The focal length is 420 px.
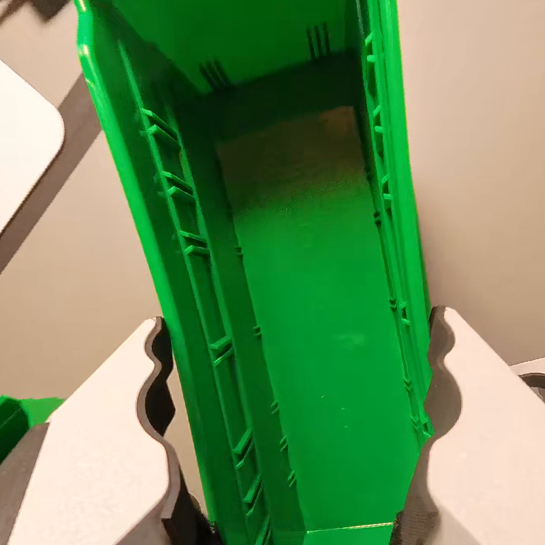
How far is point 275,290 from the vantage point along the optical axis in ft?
0.745

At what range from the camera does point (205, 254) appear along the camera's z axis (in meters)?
0.184

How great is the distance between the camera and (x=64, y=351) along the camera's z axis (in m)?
0.395

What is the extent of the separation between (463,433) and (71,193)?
41.5 centimetres

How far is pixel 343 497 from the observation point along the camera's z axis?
0.216 m

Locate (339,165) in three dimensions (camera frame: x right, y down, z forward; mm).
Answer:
(34, -50, 223)

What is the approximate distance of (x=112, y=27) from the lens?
167 mm

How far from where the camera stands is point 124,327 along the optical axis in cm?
38.8

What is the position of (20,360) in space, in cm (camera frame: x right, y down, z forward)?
(-23.8, 8.7, 40.2)

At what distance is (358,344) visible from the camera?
0.217 m

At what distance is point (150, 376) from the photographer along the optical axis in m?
0.099

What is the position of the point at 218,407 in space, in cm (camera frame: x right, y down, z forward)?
(-2.2, 5.5, 16.3)

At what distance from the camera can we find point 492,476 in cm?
6.7
